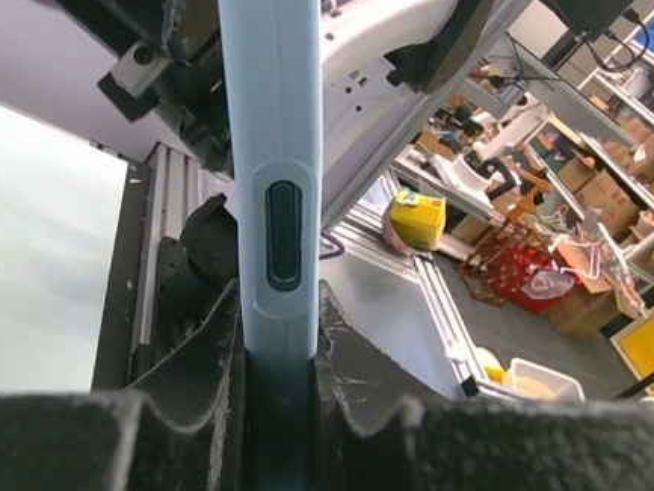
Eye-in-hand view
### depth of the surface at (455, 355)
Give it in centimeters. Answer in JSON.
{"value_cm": 95.4}

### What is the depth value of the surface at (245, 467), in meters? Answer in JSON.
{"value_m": 0.106}

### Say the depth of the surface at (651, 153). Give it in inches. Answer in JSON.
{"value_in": 160.5}

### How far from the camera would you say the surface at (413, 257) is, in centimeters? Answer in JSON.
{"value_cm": 112.4}

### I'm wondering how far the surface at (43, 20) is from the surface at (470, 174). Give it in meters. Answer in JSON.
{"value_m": 1.089}

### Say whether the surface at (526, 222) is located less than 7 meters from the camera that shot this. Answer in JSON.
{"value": true}

